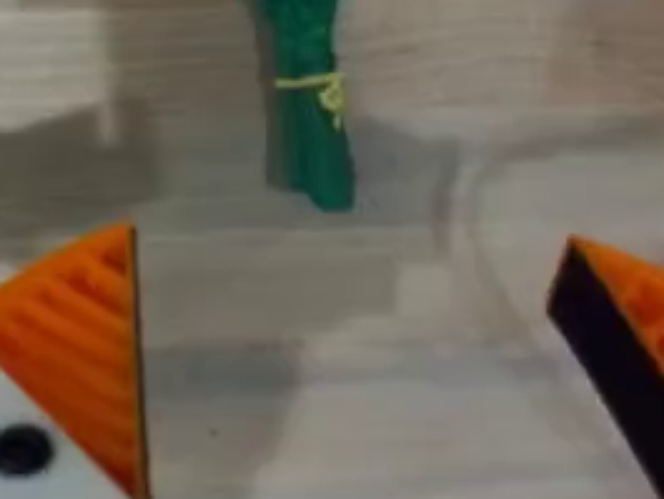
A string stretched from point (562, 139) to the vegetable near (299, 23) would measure 12 centimetres.
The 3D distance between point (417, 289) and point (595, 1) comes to 13 centimetres.
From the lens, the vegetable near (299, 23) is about 32 centimetres away.
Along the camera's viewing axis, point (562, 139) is 38 centimetres out.
